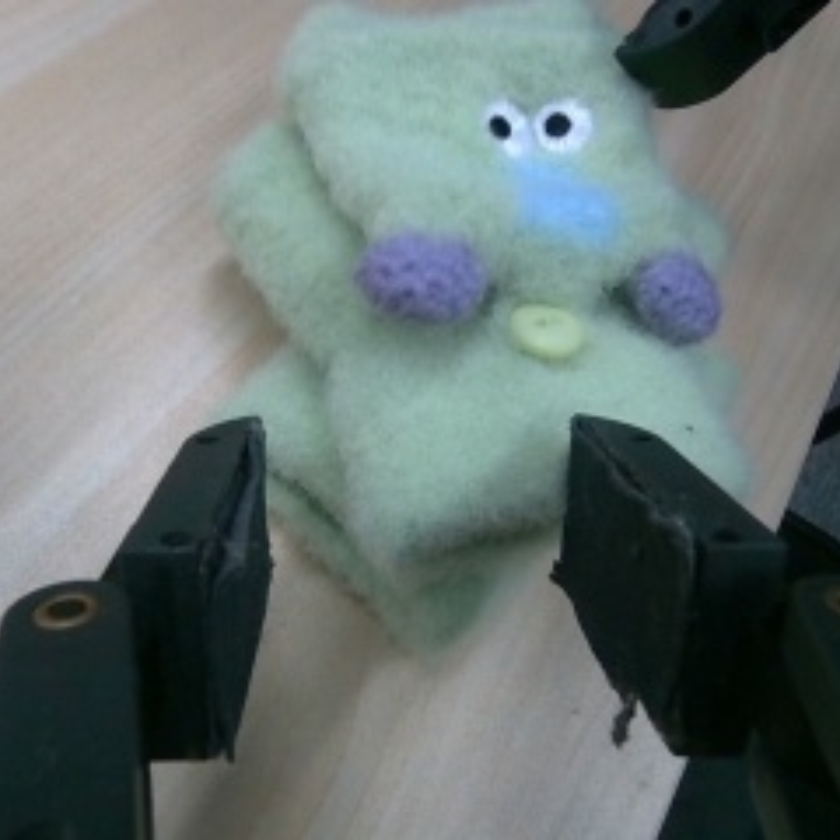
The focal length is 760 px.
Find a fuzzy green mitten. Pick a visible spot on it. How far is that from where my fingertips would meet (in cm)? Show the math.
Where the fingertips would meet: at (425, 470), depth ≈ 11.4 cm
Fuzzy green mitten: at (477, 246), depth ≈ 11.2 cm
Ahead = object depth - fingertip depth = 11.2 - 11.4 = -0.2 cm
Right of the fingertips ≈ 0.8 cm
Down from the fingertips ≈ -3.3 cm
Distance = √(ahead² + right² + down²) = √((-0.2)² + 0.8² + (-3.3)²) = 3.4 cm
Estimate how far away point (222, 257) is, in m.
0.159
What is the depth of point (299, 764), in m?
0.119
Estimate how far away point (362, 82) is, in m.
0.129
